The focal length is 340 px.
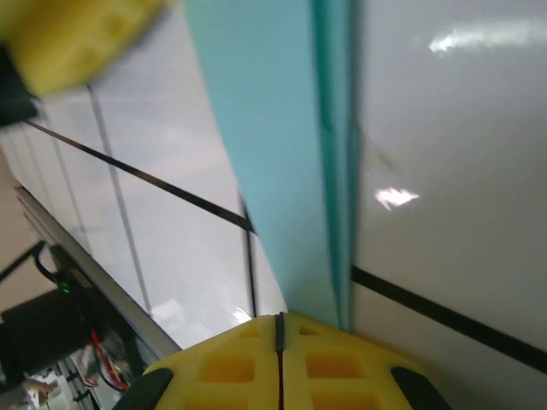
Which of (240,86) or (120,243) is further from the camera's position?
(120,243)

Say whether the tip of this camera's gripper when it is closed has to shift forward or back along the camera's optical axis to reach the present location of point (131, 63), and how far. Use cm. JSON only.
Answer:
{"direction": "forward", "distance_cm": 2.1}

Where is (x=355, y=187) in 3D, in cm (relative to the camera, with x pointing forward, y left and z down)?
(6.6, -1.6, -0.4)

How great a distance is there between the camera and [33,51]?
0.072m

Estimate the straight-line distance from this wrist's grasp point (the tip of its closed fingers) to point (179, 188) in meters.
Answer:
0.061

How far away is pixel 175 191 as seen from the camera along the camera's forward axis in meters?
0.123

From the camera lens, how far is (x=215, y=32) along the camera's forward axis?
0.077 m

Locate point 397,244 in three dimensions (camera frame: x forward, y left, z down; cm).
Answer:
(6.4, -2.3, 0.7)

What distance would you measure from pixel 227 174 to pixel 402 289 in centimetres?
5.4

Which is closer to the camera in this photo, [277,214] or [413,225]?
[413,225]

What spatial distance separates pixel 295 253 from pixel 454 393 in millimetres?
43

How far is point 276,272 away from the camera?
9.2 centimetres

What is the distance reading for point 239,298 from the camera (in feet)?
0.378

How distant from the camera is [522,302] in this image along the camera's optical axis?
0.051 meters

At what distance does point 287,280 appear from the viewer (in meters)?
0.090

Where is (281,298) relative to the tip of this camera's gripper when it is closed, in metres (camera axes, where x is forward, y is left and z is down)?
(0.004, 0.000, -0.009)

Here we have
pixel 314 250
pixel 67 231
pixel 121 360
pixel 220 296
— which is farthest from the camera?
pixel 67 231

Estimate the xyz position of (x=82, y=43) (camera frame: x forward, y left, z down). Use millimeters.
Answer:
(72, 41, -36)

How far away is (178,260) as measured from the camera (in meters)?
0.144

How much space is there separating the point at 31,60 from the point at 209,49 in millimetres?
39

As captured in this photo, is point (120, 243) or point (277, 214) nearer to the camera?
point (277, 214)

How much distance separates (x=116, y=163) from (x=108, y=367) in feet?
0.752

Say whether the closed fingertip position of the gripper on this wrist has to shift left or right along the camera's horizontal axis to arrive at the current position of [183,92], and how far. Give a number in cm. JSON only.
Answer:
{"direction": "left", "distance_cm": 2.8}

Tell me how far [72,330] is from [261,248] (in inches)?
10.94

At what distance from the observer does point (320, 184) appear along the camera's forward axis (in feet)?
0.232

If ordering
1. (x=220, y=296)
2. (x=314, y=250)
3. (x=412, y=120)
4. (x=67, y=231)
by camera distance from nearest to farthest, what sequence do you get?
1. (x=412, y=120)
2. (x=314, y=250)
3. (x=220, y=296)
4. (x=67, y=231)

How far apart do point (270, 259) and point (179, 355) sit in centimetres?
3.4
